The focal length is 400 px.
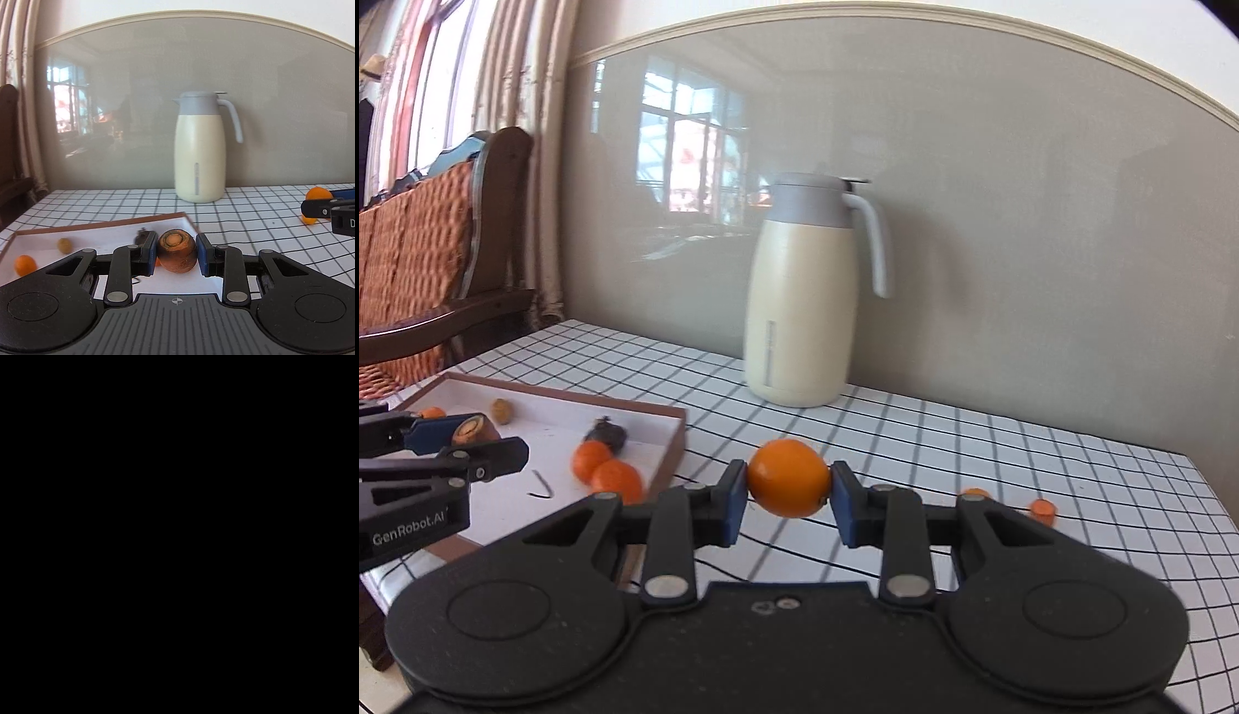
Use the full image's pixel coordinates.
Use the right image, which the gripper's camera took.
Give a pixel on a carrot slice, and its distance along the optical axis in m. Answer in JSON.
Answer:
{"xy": [1042, 508], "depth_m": 0.301}

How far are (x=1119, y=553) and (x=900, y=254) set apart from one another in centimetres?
44.9

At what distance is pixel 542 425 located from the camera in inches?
15.22

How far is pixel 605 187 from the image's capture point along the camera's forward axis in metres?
0.651

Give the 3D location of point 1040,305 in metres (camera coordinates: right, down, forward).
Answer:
(0.337, -0.091, 0.470)

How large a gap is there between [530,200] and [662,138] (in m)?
0.315

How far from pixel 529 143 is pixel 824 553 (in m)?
0.866

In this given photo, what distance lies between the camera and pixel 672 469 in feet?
1.107

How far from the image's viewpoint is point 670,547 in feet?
0.222

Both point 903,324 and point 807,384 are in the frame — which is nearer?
point 807,384

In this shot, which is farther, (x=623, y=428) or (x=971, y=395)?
(x=971, y=395)

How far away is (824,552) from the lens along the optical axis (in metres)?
0.287

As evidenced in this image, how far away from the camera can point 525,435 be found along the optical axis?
0.368m

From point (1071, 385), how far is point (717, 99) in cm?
68.2

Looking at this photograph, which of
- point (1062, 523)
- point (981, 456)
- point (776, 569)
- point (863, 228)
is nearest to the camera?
point (776, 569)

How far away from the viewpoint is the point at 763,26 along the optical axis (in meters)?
0.459

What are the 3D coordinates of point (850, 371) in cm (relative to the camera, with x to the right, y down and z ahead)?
(9.2, -0.3, 59.8)

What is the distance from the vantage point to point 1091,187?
15.30 inches

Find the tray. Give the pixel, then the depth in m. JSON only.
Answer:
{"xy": [674, 439], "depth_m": 0.345}
